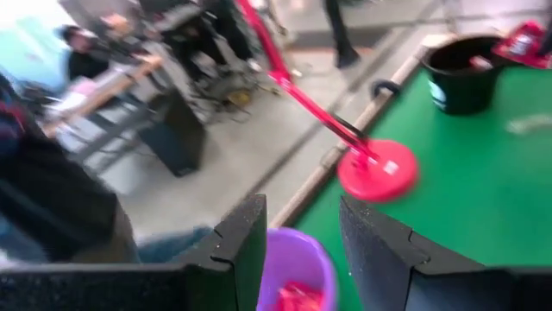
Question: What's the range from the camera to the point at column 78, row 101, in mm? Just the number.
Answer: 2352

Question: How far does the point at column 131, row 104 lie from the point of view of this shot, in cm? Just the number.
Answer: 279.2

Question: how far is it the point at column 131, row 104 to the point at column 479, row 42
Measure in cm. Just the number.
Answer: 292.9

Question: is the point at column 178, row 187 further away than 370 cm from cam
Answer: nope

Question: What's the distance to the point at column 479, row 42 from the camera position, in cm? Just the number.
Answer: 57.9

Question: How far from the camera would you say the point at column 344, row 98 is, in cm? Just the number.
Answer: 236.0

